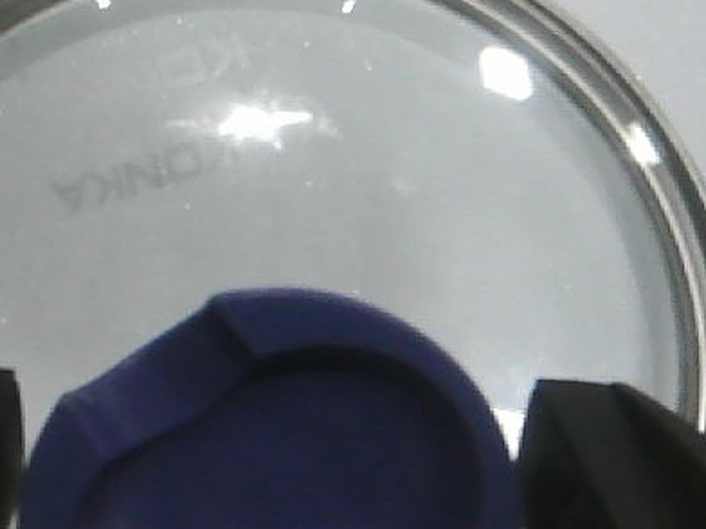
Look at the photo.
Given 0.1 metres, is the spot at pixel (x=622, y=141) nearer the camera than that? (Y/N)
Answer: N
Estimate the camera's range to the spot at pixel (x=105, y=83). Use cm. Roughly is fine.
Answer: The camera is 15 centimetres from the spot at pixel (x=105, y=83).
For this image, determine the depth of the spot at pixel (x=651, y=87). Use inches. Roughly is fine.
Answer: It's 7 inches away.
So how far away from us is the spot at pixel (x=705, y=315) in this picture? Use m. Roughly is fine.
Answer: 0.18 metres from the camera.
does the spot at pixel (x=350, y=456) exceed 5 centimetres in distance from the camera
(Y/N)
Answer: Y
